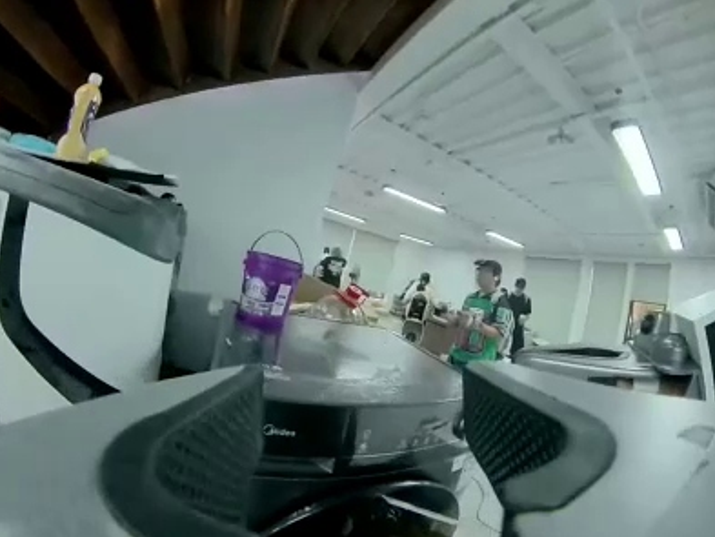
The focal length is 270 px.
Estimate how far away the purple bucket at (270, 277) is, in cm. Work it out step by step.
Real span ≈ 13.6 cm
Edges: (244, 270), (293, 289)
Apparent span = √((293 − 244)² + (289 − 270)²) = 53 px
Depth = focal length × real span / apparent span = 270 × 13.6 / 53 = 69.3 cm
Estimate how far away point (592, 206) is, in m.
3.048
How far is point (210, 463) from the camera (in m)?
0.059
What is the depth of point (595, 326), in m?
3.967
